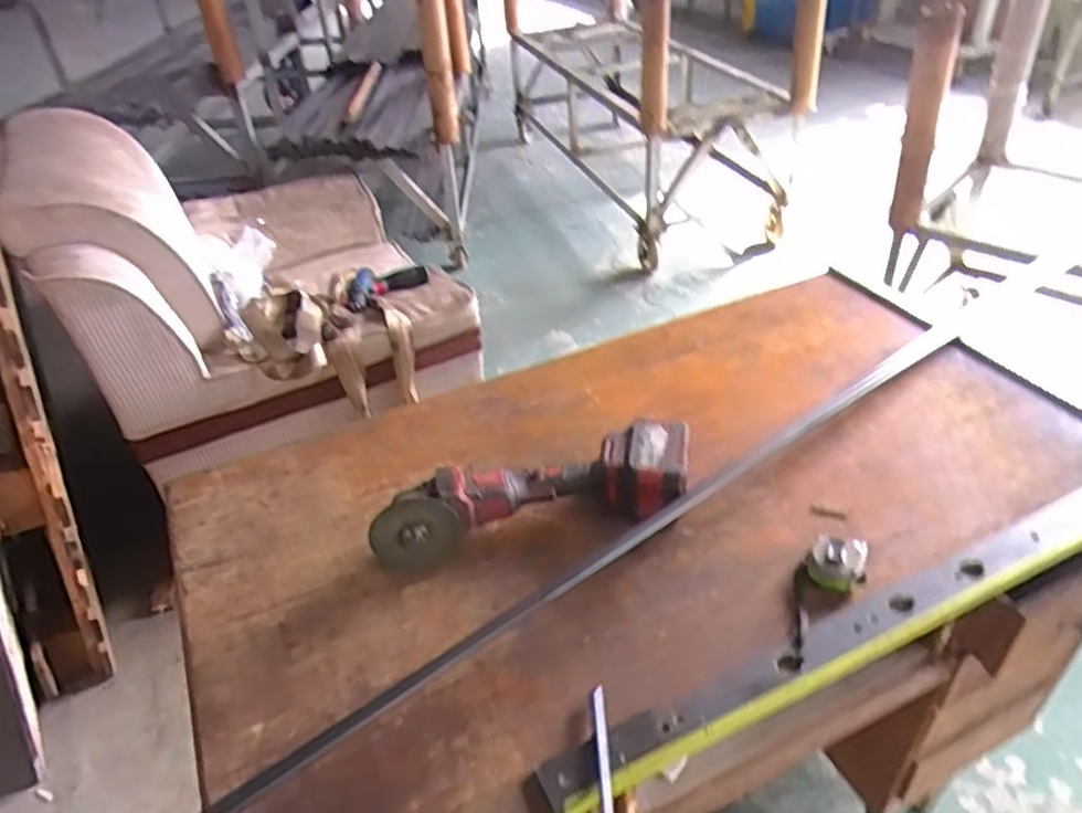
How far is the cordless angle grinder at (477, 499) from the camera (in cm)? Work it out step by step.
Edge pixels: (368, 535), (688, 457)
Real span ≈ 39.6 cm
Span in the image = sqrt((688 - 368)^2 + (535 - 457)^2) = 329 px
Focal length ≈ 760 px
Distance = focal length * real span / span in the image = 760 * 39.6 / 329 = 91.5 cm
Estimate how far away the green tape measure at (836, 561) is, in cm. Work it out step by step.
Edge pixels: (802, 563), (866, 563)
Real span ≈ 7.0 cm
Span in the image = 866 - 802 = 64 px
Distance = focal length * real span / span in the image = 760 * 7.0 / 64 = 83.1 cm
